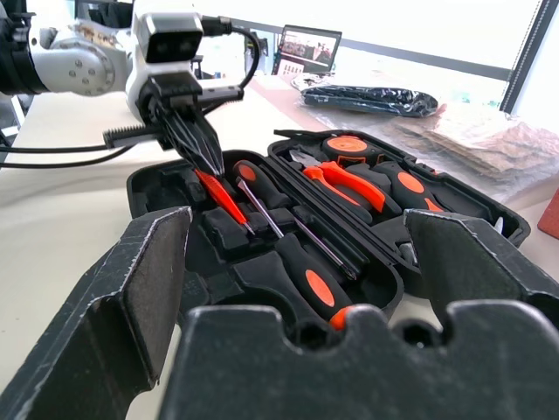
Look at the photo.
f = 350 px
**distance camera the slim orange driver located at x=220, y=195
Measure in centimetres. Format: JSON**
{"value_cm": 29.6}

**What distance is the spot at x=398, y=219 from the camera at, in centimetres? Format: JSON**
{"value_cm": 29.2}

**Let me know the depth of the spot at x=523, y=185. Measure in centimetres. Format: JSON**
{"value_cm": 39.6}

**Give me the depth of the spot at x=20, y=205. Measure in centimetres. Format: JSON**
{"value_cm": 32.5}

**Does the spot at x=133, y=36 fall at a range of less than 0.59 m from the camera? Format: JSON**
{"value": true}

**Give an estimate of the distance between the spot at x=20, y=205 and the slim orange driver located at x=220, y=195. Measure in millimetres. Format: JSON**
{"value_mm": 199}

